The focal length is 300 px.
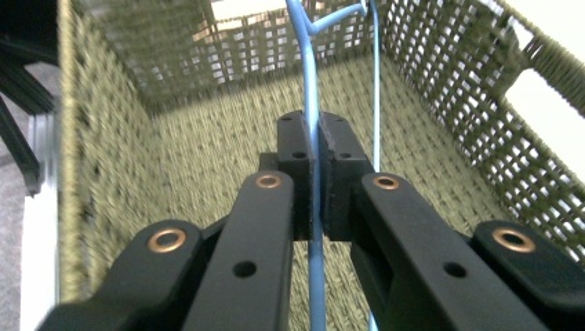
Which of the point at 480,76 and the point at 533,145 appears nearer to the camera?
the point at 533,145

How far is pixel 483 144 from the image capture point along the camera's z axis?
0.234 metres

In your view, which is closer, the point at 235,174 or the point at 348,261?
the point at 348,261

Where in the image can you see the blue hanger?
[312,104]

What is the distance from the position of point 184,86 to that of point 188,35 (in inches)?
1.95

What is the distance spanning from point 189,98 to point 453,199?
24.9 cm

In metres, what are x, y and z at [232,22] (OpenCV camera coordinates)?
(-0.050, -0.122, 0.254)

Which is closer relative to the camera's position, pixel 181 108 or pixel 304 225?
pixel 304 225

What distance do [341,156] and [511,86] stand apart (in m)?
0.175

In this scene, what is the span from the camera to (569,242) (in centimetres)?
19.3

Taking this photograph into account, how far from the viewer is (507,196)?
228mm

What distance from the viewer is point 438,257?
56mm

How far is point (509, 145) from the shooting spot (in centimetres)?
21.0

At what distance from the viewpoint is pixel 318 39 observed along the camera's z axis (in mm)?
297

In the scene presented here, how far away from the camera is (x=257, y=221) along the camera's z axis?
0.066 meters

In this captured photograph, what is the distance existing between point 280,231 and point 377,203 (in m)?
0.025

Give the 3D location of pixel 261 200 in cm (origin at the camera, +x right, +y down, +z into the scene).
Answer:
(-0.7, 0.9, 7.3)

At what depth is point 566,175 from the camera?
0.590 ft
